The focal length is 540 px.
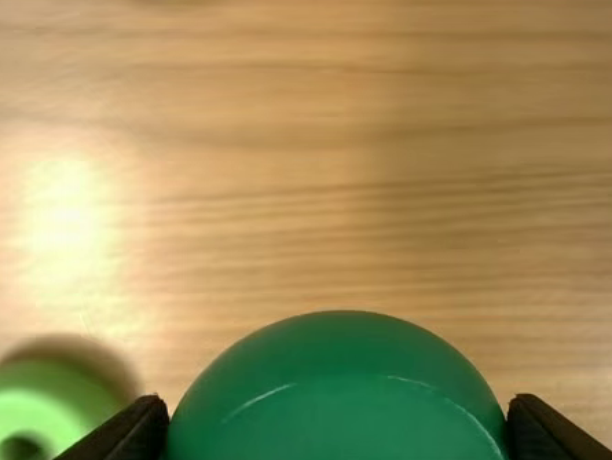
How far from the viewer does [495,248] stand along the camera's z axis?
0.178m

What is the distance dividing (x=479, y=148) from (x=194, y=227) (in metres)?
0.096

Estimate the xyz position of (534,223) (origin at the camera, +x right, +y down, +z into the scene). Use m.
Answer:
(0.077, -0.002, 0.176)

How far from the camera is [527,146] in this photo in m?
0.169

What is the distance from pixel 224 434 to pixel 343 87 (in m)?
0.117

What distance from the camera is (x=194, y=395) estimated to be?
0.273ft

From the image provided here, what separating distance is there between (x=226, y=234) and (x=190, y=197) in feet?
0.055

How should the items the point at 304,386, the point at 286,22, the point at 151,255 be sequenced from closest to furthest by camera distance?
1. the point at 304,386
2. the point at 286,22
3. the point at 151,255

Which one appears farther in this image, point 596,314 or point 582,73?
point 596,314

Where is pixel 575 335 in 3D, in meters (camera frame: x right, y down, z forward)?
(0.097, 0.038, 0.187)

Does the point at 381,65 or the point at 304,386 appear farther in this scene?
the point at 381,65

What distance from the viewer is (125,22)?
161 millimetres

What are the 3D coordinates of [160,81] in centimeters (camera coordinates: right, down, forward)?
(-4.4, -4.5, 16.6)

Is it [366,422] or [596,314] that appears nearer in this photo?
[366,422]

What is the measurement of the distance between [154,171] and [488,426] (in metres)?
0.130

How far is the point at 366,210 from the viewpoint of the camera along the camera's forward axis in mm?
176

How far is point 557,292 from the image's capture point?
18.3 cm

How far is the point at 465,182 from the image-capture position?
172 mm

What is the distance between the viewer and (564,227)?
176 mm

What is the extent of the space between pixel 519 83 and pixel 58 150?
146 mm

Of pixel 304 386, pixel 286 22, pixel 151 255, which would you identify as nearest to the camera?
pixel 304 386

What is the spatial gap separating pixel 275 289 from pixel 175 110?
0.219ft

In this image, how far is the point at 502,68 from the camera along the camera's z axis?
16.2 cm
